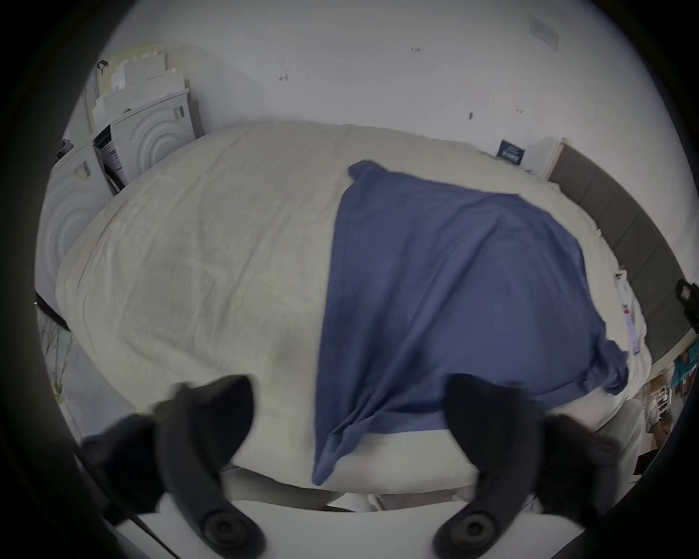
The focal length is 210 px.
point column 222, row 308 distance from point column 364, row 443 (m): 0.202
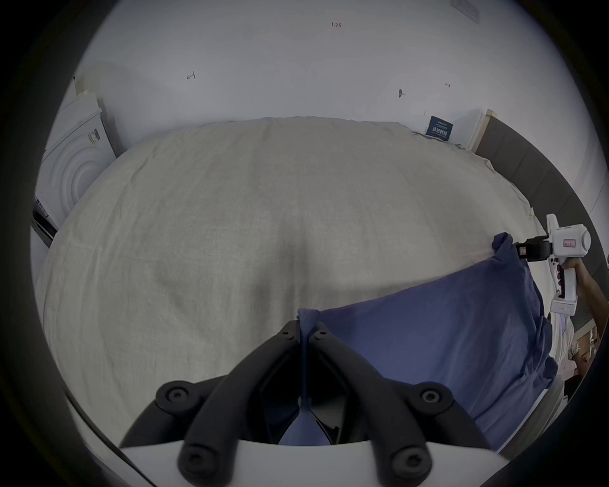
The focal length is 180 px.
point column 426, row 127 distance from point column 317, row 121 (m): 0.644
